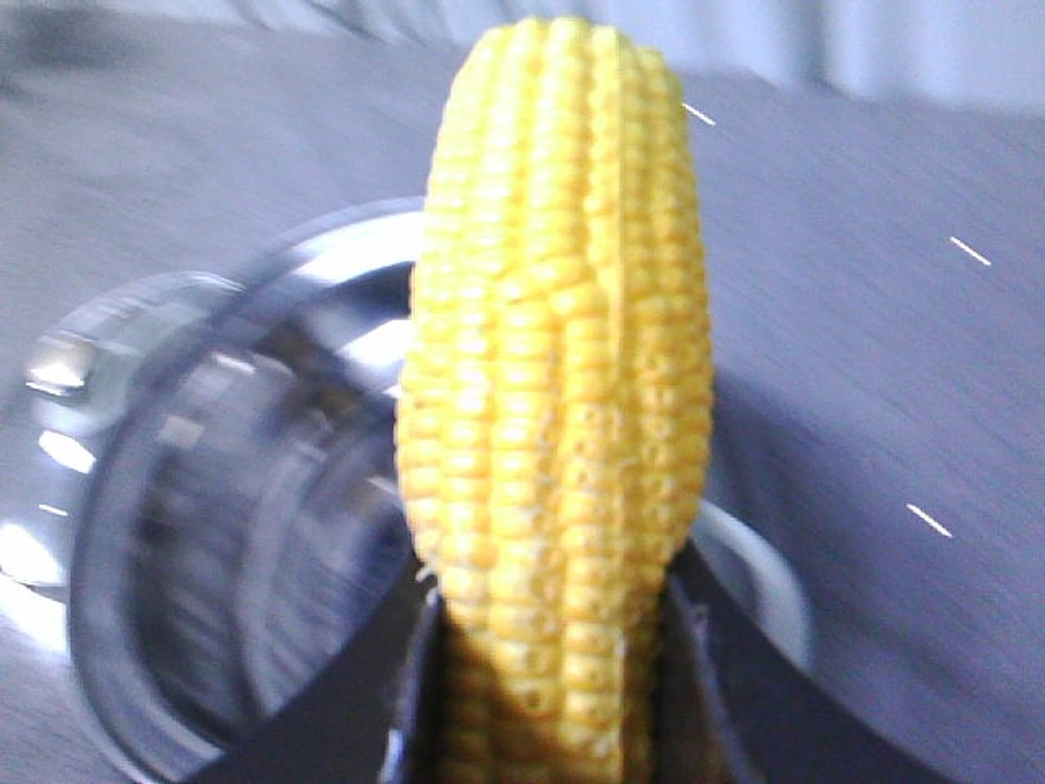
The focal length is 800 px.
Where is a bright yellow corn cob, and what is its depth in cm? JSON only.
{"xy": [557, 400], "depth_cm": 8.7}
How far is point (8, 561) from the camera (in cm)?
48.6
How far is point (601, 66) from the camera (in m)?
0.106
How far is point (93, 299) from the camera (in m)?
0.636
